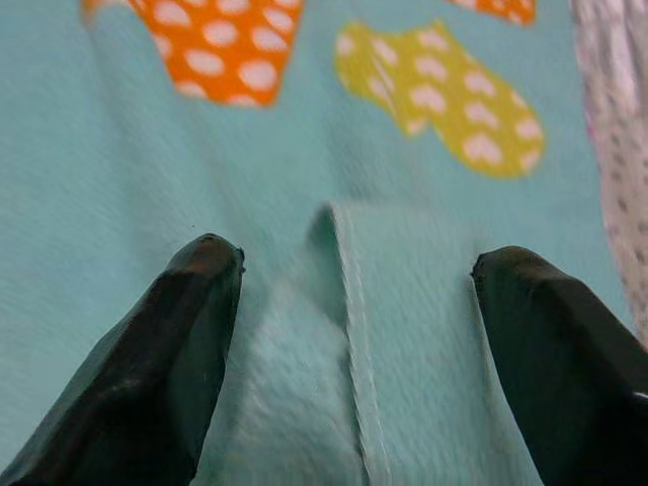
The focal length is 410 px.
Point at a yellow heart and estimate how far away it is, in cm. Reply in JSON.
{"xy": [446, 95], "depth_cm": 20.9}
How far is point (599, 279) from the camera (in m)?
0.17
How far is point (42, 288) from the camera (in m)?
0.12
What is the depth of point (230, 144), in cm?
15.4
